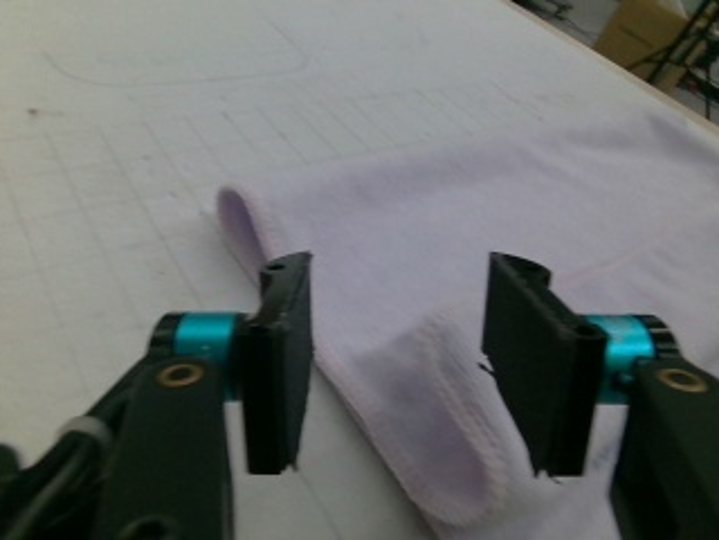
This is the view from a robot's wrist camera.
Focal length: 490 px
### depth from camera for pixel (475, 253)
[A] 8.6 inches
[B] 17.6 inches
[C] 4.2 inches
[A]

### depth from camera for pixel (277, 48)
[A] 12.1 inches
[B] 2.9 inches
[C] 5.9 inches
[A]

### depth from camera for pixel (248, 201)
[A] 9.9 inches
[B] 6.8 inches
[B]

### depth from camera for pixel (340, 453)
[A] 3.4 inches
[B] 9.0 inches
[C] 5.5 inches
[C]

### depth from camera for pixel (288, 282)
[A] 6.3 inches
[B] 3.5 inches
[B]

